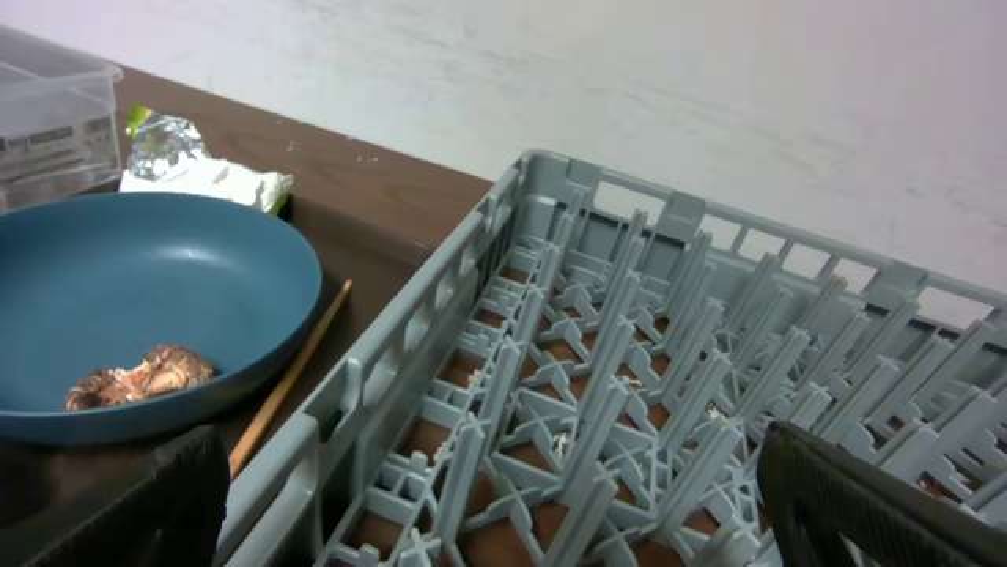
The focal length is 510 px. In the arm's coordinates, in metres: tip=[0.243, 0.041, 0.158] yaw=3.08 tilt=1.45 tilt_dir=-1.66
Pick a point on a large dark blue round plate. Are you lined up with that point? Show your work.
Large dark blue round plate: at (142, 270)
Going straight down, the gripper lands: below the picture
Error right in the picture ≈ -0.224 m
Error up in the picture ≈ 0.238 m
Picture right, in the arm's axes = (cos(yaw), sin(yaw)) = (cos(3.08), sin(3.08)) = (-0.998, 0.062)
Picture up, in the arm's axes = (-sin(yaw), cos(yaw)) = (-0.062, -0.998)
Move = error right × picture right + error up × picture up = -0.224 × (-0.998, 0.062) + 0.238 × (-0.062, -0.998) = (0.209, -0.251) m
Target = tip + move = (0.243, 0.041) + (0.209, -0.251) = (0.452, -0.210) m
Length of the move = √(0.209² + (-0.251)²) = 0.327 m
Lined up (within 0.02 m)? 0.327 ≥ 0.02, so no
